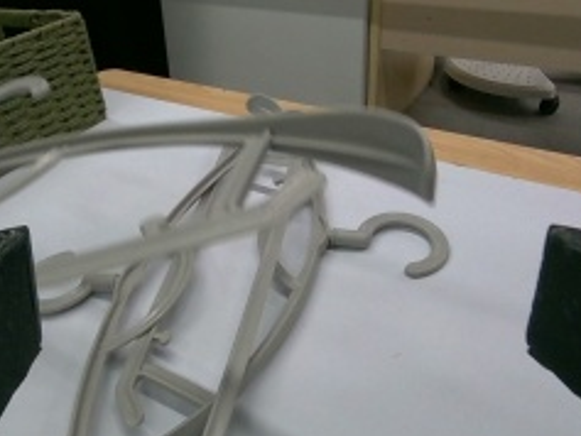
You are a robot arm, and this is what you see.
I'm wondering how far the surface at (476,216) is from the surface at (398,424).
19.3 centimetres

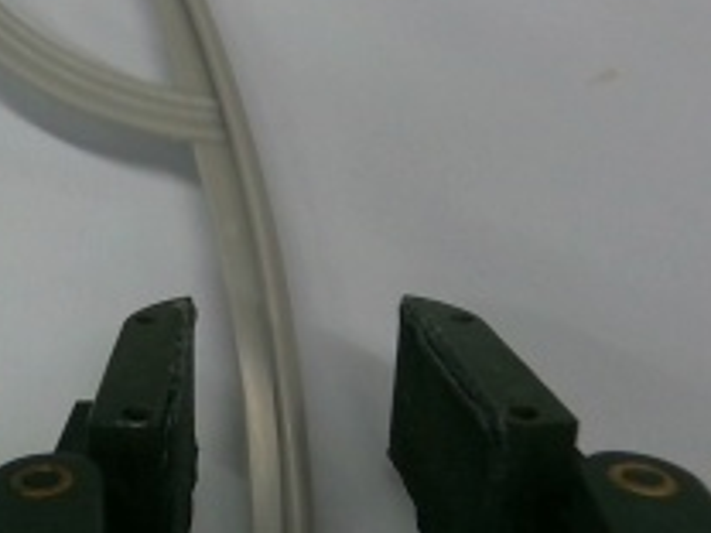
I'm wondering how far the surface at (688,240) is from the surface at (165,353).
9.3 centimetres

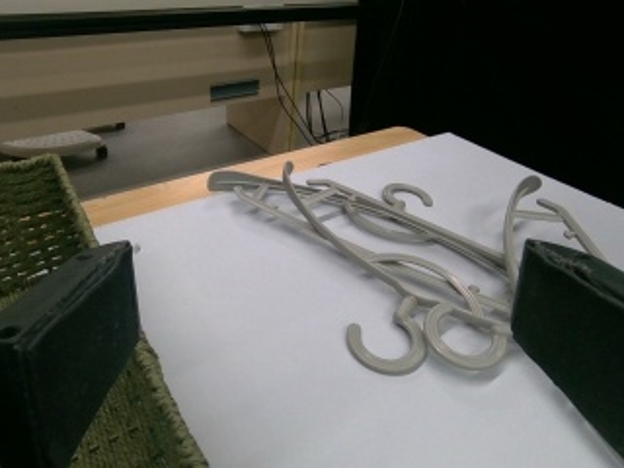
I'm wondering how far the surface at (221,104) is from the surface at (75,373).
166.8 centimetres

